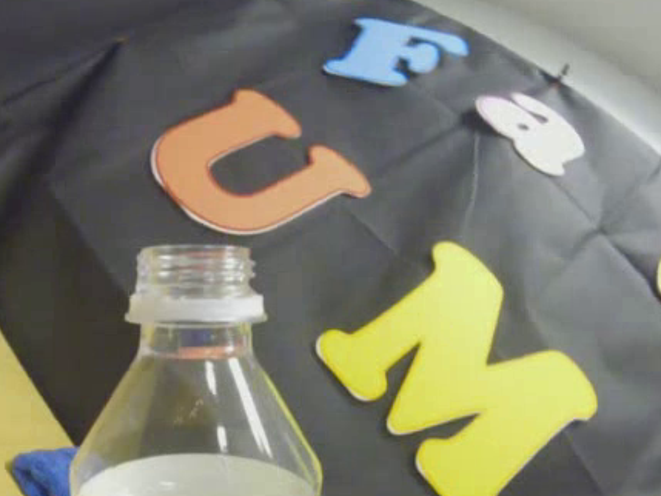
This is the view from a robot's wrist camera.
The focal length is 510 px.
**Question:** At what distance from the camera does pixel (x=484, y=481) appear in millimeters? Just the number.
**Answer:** 537

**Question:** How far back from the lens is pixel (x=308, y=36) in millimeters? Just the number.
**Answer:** 1080

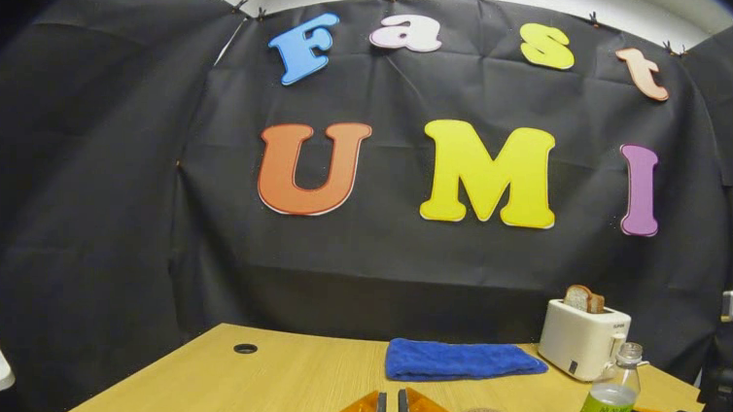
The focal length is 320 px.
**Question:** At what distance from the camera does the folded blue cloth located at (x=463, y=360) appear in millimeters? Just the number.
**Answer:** 513

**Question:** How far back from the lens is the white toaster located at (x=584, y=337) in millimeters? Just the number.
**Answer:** 431

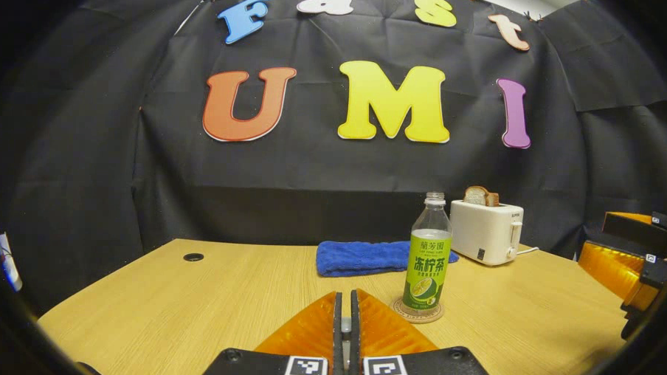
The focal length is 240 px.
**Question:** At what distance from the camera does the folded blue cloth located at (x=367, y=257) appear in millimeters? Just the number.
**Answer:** 491

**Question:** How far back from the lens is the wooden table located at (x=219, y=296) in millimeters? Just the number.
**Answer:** 322

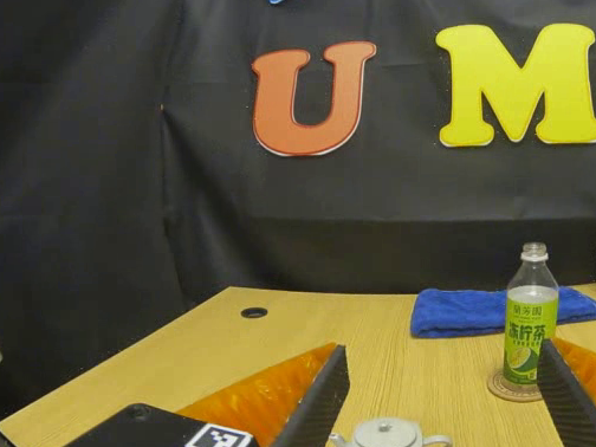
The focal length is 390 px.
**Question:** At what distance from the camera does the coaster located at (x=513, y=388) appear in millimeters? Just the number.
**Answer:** 345

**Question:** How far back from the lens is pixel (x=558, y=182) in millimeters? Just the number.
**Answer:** 576

